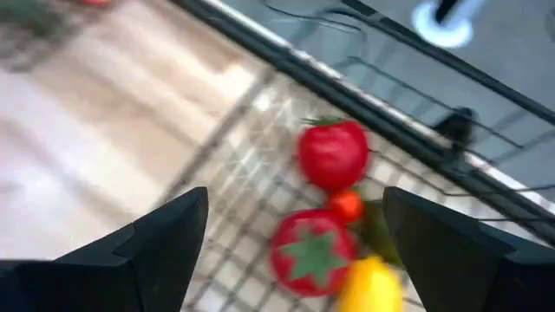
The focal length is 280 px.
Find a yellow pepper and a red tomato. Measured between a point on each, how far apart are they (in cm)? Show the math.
Yellow pepper: at (373, 289), depth ≈ 21.2 cm
Red tomato: at (313, 248), depth ≈ 20.3 cm
Offset in the image plane ≈ 5.8 cm
Depth offset = 21.2 - 20.3 = 0.9 cm
Total distance = sqrt(offset in the image plane^2 + depth offset^2) = sqrt(5.8^2 + 0.9^2) = 5.9 cm
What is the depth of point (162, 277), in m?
0.072
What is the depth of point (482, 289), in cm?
6.3
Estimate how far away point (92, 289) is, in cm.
4.8
